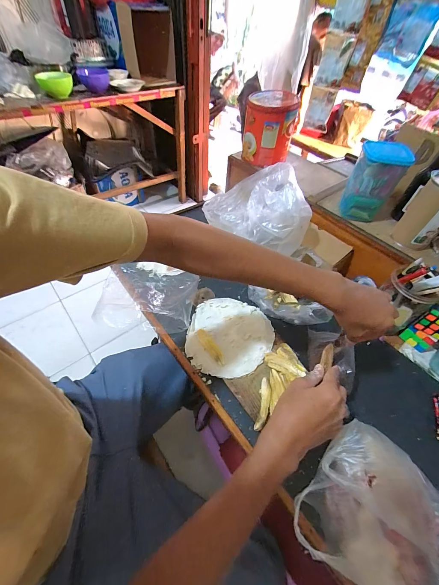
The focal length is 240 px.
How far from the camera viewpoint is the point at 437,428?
450 mm

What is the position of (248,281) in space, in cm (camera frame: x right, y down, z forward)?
(3.9, -1.5, 33.4)

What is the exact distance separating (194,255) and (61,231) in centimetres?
13.6

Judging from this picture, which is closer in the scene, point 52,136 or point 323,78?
point 323,78

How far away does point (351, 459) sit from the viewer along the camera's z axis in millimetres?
337

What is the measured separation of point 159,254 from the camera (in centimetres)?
29.3

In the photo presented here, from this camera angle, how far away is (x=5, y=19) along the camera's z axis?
113.7 cm

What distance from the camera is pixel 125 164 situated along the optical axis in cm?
160.6

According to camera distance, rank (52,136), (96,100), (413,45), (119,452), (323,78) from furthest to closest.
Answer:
(52,136)
(96,100)
(323,78)
(413,45)
(119,452)

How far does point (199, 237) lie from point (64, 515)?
1.331ft

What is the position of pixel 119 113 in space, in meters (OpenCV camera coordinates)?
(-0.642, -1.142, 1.565)

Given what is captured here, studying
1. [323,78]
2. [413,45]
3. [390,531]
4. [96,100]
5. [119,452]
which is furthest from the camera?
[96,100]

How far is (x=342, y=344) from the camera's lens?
415mm

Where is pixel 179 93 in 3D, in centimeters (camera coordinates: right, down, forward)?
(-21.1, -105.9, 130.5)

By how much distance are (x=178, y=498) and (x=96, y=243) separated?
470 millimetres

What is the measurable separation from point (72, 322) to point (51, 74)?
1.125 meters

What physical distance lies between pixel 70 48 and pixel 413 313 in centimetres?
176.4

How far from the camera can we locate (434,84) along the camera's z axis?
53.1cm

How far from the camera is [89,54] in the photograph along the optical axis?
47.67 inches

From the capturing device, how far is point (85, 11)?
1.198m

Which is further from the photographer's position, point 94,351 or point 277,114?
point 94,351

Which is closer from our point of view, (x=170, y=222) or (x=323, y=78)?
(x=170, y=222)

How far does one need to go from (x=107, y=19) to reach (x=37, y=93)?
1.646ft
